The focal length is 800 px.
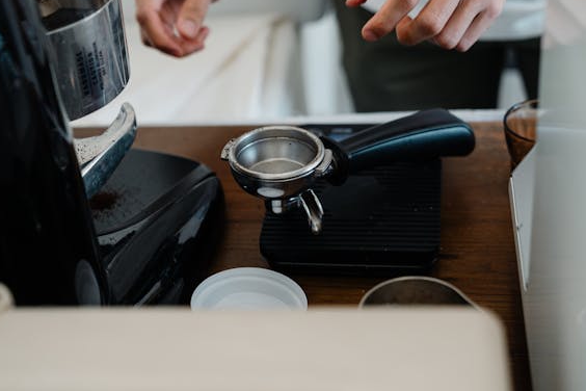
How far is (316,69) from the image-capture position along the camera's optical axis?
1.99 m

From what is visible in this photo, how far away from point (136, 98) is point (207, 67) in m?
0.19

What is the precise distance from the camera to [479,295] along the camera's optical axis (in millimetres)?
572

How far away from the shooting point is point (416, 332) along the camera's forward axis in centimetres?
27

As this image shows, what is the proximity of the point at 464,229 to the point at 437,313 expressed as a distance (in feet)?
1.21

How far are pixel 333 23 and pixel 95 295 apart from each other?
1673 mm

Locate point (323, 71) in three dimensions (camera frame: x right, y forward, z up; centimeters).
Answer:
(8, 204, 32)

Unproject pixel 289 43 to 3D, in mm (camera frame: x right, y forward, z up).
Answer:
(-8, 1660, 316)

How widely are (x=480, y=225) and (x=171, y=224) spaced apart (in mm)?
245

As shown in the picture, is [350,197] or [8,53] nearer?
[8,53]

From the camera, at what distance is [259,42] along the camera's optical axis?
1.54 metres

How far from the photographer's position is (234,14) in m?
1.71

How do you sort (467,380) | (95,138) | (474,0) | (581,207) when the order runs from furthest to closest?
(474,0) → (95,138) → (581,207) → (467,380)

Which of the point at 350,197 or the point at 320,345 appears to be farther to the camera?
the point at 350,197

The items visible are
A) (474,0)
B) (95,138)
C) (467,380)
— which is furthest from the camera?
(474,0)

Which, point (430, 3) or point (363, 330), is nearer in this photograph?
point (363, 330)

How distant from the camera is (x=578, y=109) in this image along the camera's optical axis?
0.37 meters

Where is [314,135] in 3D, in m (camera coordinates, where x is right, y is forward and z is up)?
(0.02, 0.63, 0.05)

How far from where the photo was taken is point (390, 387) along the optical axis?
0.26 m

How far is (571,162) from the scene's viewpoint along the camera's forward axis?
1.27 ft

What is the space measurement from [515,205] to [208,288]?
0.25 meters

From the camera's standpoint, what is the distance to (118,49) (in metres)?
0.57

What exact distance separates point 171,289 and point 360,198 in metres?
0.17
